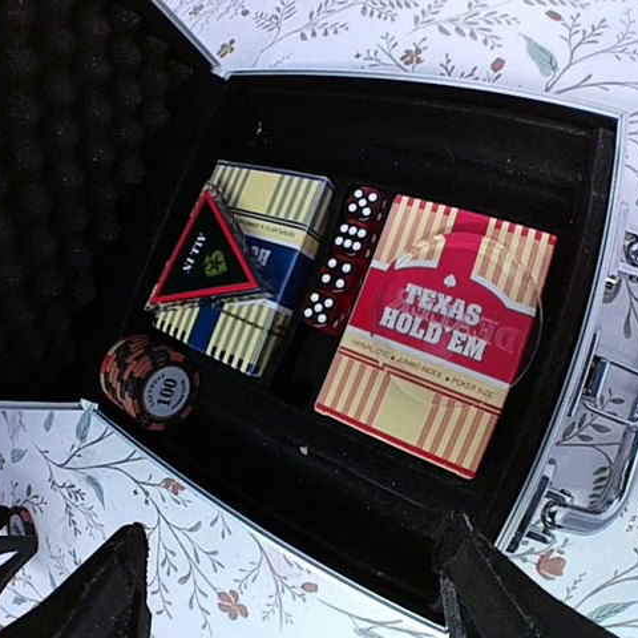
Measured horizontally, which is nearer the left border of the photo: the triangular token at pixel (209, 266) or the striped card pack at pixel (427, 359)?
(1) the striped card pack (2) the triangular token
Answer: (2)
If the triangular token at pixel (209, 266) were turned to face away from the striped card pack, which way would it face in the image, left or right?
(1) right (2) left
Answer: (2)
